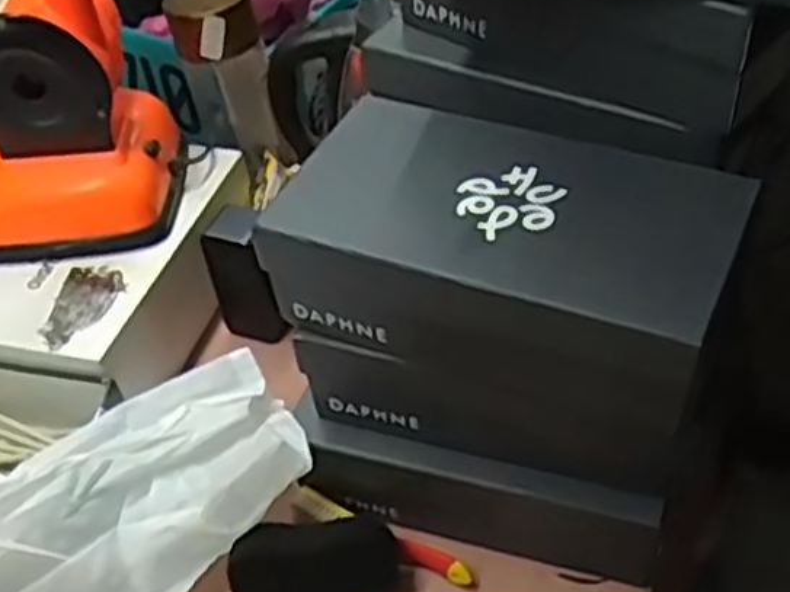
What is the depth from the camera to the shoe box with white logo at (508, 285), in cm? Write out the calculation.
Opposite edges: (261, 212), (708, 323)
Physical span across the line of sight ≈ 31.7 cm
Span in pixels = √((708 − 261)² + (323 − 212)²) = 461 px
Focal length ≈ 960 px
Depth = focal length × physical span ÷ span in pixels = 960 × 31.7 ÷ 461 = 66.0 cm
